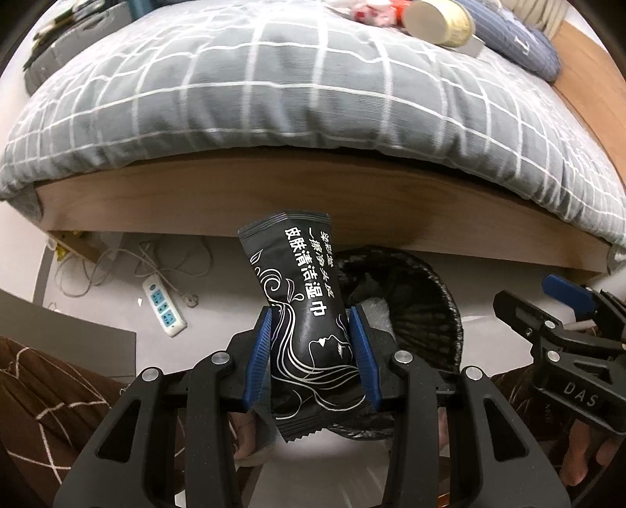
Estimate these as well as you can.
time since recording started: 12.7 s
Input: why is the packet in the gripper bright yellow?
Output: the packet in the gripper is actually black with white print, not yellow.
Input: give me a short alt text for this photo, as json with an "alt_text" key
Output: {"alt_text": "a black gripper holding a black wet wipe packet in front of a bed with a grey and white checked cover"}
Input: Taking 8 cm as the threshold, is pixel (457, 102) beyond it from the camera? True or false?
Output: true
Input: what is distance between pixel (441, 87) and the white power strip at (164, 309)
Use cm.
Output: Straight line: 66 cm.
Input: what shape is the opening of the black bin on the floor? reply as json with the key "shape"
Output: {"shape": "round"}
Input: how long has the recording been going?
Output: 12.7 s
